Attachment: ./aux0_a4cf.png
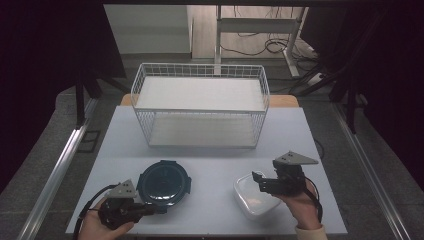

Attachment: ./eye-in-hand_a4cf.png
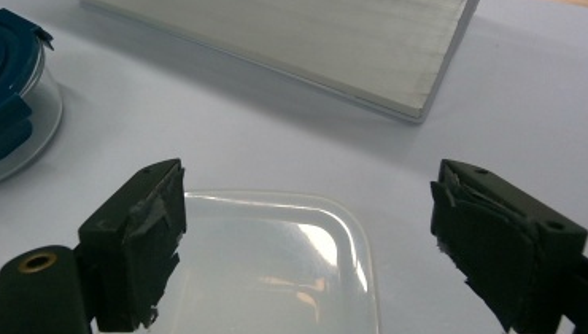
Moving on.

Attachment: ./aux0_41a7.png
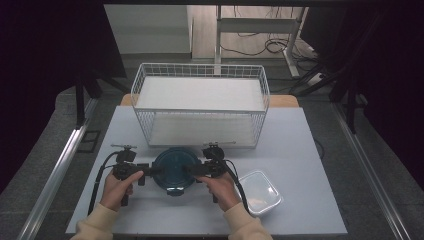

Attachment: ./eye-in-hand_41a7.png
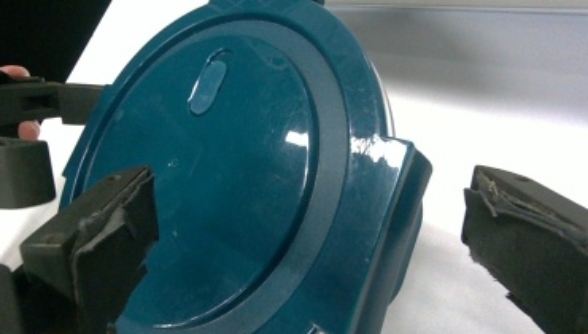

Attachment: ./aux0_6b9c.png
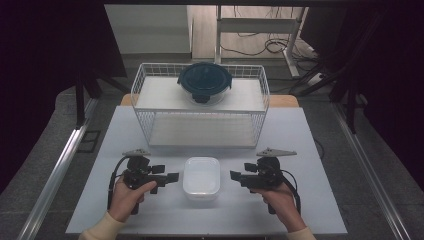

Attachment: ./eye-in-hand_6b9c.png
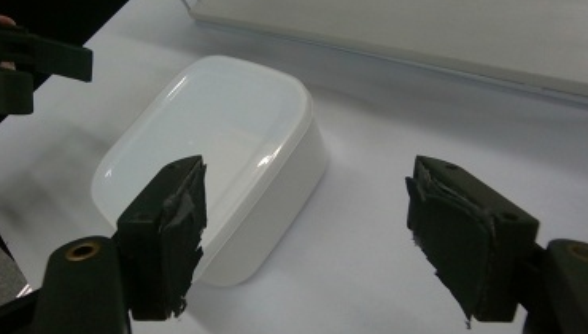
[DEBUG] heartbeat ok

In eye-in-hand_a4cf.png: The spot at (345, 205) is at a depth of 235 mm.
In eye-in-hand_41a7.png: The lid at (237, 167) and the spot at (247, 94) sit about 25 mm from each other.
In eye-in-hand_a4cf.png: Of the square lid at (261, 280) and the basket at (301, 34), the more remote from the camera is the basket.
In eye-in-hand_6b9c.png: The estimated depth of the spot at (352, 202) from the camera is 214 mm.
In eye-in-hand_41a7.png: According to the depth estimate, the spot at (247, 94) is 113 mm from the camera.
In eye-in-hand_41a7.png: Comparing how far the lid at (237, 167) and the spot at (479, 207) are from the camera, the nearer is the spot at (479, 207).
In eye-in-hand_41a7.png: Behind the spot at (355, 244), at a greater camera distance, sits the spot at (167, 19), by 199 mm.
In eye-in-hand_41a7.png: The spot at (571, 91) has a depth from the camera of 134 mm.
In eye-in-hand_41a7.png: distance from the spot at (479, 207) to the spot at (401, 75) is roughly 102 mm
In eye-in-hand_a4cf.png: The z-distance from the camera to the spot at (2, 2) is 384 mm.
